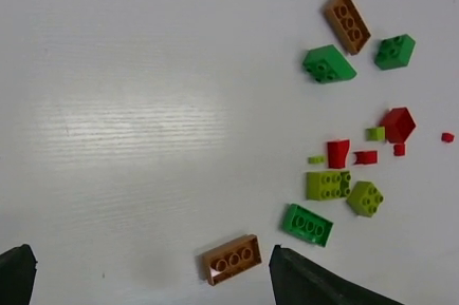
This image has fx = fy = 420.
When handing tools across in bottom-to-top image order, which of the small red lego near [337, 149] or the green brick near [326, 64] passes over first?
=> The small red lego
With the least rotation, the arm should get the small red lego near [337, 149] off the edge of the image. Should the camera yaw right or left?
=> Left
